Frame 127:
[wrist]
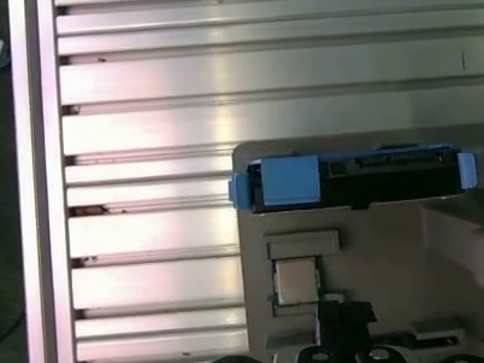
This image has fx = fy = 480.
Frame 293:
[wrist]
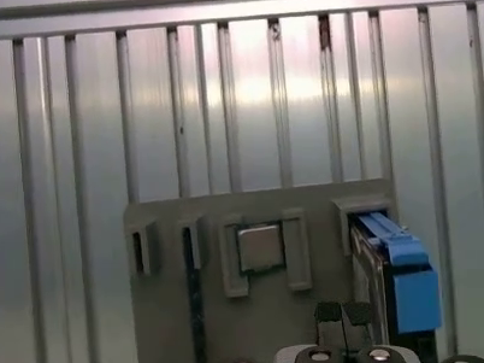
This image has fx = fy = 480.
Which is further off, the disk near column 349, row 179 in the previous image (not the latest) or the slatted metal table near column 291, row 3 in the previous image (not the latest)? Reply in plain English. Seen from the camera, of the disk near column 349, row 179 in the previous image (not the latest) and the slatted metal table near column 291, row 3 in the previous image (not the latest) the further one is the slatted metal table.
